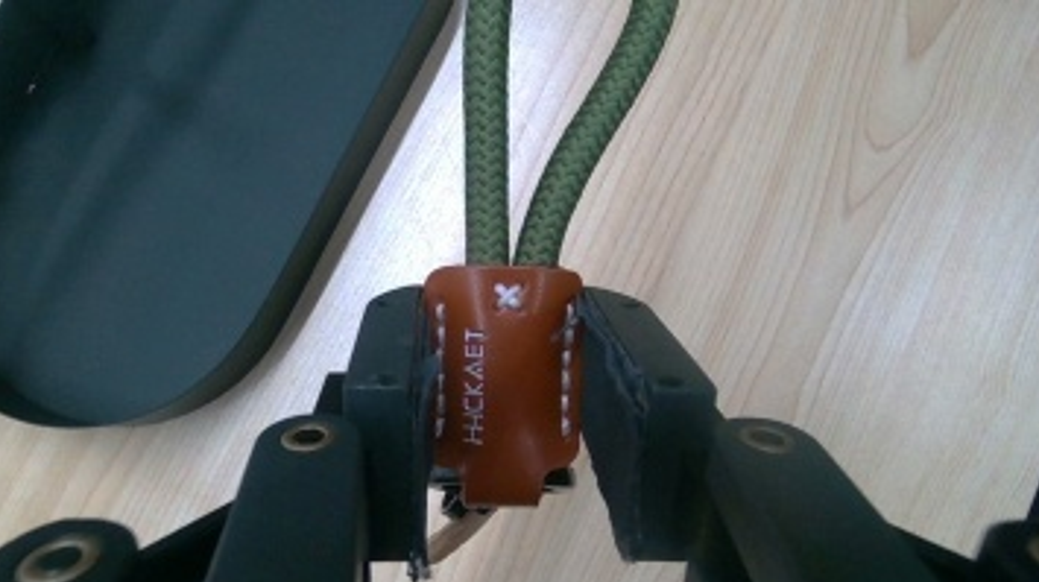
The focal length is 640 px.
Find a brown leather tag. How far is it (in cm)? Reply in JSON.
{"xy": [501, 314], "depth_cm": 9.4}
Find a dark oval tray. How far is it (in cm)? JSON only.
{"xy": [144, 150], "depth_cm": 27.0}
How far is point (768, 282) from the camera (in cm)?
24.8
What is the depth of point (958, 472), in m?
0.236
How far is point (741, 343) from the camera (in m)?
0.247
